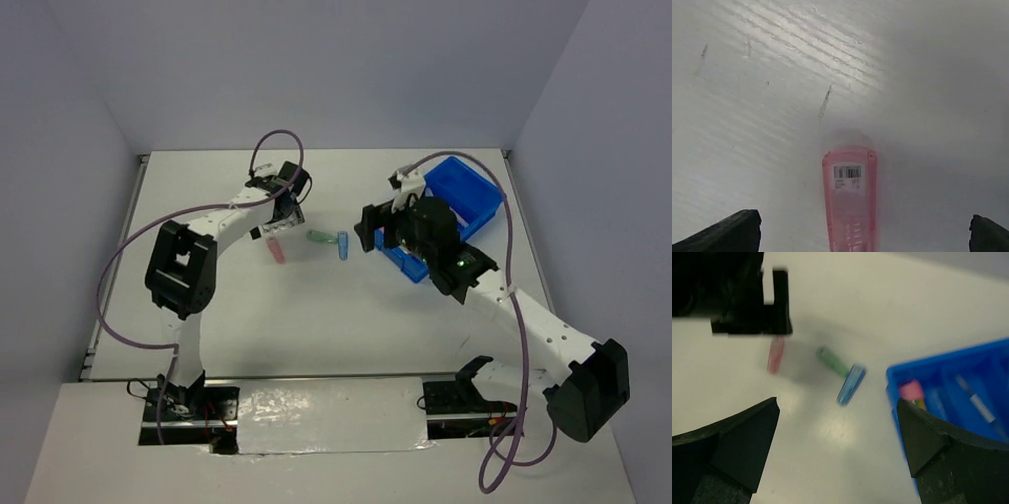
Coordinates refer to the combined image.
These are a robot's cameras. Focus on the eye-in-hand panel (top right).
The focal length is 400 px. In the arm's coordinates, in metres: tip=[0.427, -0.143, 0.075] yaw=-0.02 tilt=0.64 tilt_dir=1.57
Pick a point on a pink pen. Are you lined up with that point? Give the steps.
Pink pen: pixel (849, 236)
Going straight down, the gripper lands at: (867, 188)
Offset right in the picture ≈ -0.009 m
Offset up in the picture ≈ -0.026 m
Picture right, in the arm's axes = (cos(yaw), sin(yaw)) = (cos(-0.02), sin(-0.02)) = (1.000, -0.020)
Picture up, in the arm's axes = (-sin(yaw), cos(yaw)) = (0.020, 1.000)
Move = offset right × picture right + offset up × picture up = -0.009 × (1.000, -0.020) + (-0.026) × (0.020, 1.000) = (-0.010, -0.026) m
New position = tip + move = (0.427, -0.143) + (-0.010, -0.026) = (0.417, -0.169) m
Distance to move = √((-0.010)² + (-0.026)²) = 0.028 m
Lined up (within 0.02 m)? 0.028 ≥ 0.02, so no
